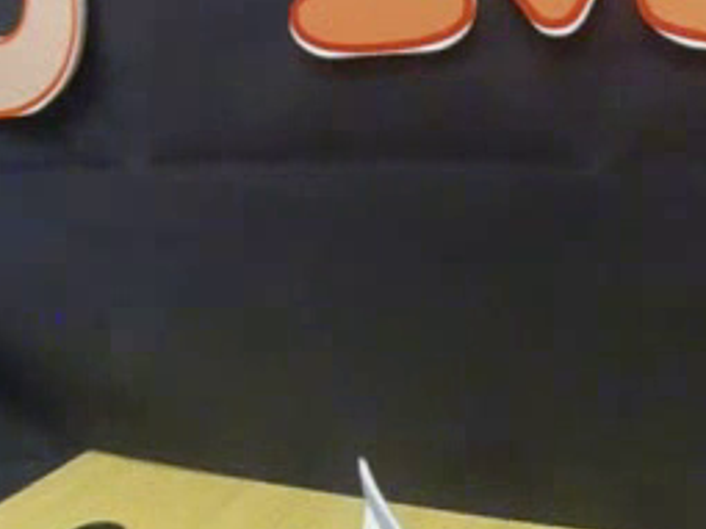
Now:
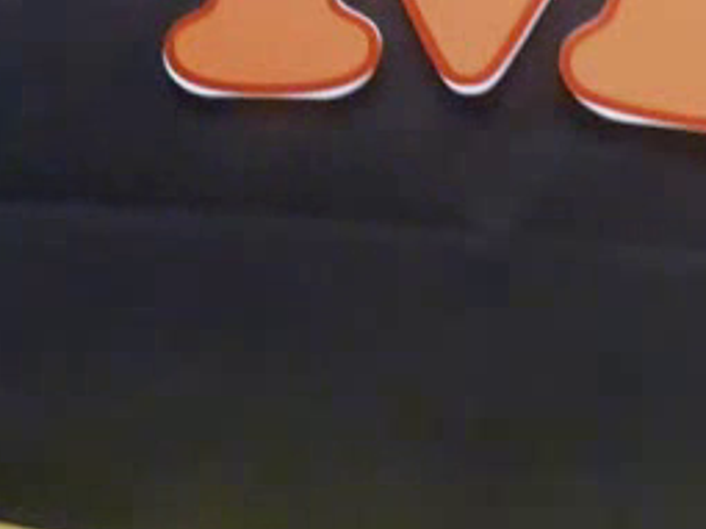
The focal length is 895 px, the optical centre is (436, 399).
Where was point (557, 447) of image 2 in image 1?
[690, 377]
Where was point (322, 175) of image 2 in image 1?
[441, 122]
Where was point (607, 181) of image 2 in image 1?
[703, 109]
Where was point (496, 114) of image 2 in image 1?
[588, 53]
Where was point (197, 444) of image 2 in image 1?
[358, 384]
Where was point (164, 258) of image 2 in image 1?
[314, 210]
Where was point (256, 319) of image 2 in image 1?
[400, 262]
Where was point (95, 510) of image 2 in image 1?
[272, 454]
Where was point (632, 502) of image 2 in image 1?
out of view
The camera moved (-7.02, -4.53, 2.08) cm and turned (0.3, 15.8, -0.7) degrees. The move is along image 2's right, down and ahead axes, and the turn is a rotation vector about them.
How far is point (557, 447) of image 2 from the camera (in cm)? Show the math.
Match in image 1: (690, 377)
Lens distortion: too large to triangulate
Estimated depth ~ 54.7 cm
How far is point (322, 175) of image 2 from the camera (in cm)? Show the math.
Match in image 1: (441, 122)
Lens distortion: too large to triangulate
Estimated depth ~ 46.8 cm
